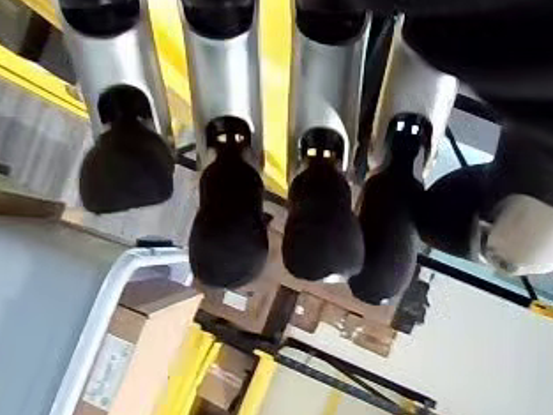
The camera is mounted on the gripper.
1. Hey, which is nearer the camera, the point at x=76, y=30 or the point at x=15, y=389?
The point at x=76, y=30
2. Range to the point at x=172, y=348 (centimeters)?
108.2 cm
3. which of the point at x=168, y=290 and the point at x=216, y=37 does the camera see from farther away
The point at x=168, y=290
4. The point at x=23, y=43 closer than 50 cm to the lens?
No
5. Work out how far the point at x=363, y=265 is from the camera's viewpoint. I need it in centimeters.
11.7 cm
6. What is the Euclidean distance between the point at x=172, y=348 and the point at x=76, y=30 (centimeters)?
103.3 cm
